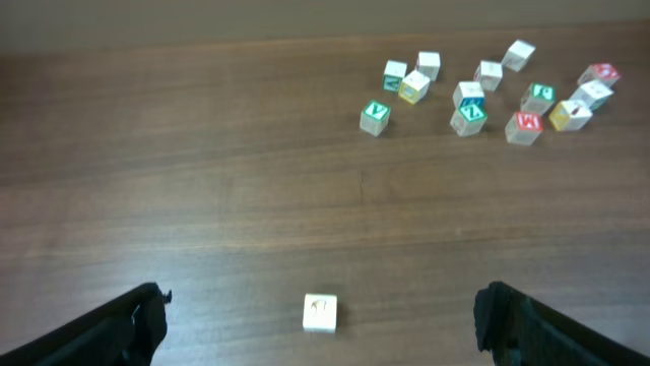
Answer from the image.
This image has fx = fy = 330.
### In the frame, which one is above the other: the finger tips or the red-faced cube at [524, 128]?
In the frame, the red-faced cube at [524, 128] is above the finger tips.

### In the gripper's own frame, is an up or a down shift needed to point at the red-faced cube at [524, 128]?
To aim directly at the red-faced cube at [524, 128], the end effector must shift, in its own frame, down.

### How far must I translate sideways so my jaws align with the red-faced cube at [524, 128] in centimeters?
The TCP must translate sideways to align with the red-faced cube at [524, 128], by 25.5 centimetres to the right.

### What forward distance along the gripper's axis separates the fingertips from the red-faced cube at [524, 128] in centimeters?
Projected onto the approach axis, the distance from the fingertips to the red-faced cube at [524, 128] comes to 33.7 centimetres.

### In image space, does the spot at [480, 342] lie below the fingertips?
Yes.

